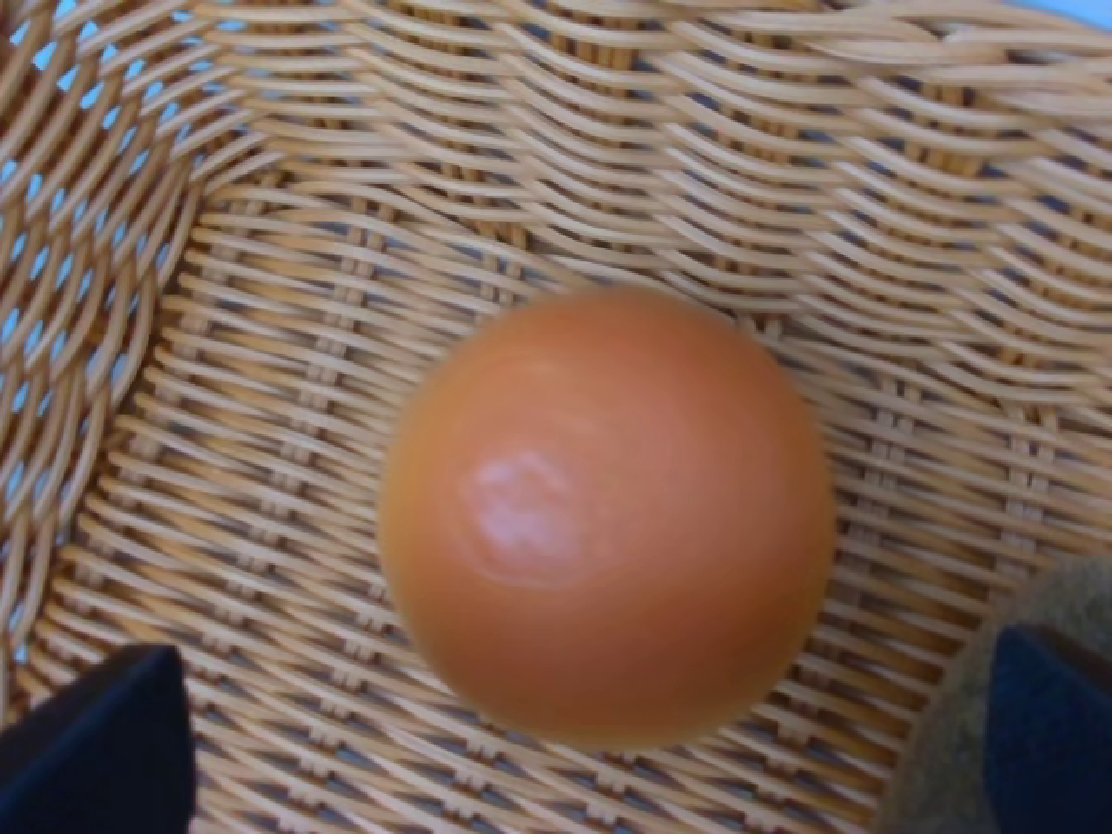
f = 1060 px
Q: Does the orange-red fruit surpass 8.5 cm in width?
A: No
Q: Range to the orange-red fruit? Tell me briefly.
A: About 13.1 cm from the camera.
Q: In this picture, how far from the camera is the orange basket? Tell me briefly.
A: Looks like 19.7 cm.
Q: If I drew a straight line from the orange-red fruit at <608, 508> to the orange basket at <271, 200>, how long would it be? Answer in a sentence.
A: My estimate is 10.2 cm.
